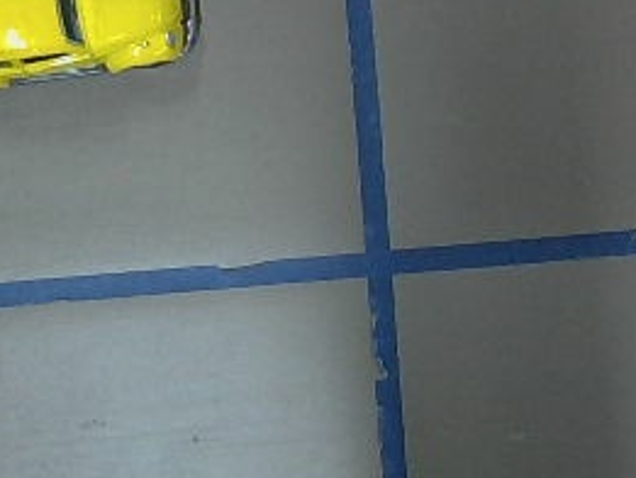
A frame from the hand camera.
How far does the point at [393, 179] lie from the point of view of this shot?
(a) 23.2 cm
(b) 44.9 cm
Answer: b
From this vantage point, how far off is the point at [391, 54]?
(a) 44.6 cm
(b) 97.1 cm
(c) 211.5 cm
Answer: a
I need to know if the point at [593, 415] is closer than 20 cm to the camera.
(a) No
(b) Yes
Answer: a
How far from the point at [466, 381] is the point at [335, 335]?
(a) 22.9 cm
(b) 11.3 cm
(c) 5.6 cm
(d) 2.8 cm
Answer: c
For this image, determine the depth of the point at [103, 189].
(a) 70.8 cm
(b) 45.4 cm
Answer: b
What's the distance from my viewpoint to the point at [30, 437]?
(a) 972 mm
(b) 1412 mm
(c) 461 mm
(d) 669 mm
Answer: c
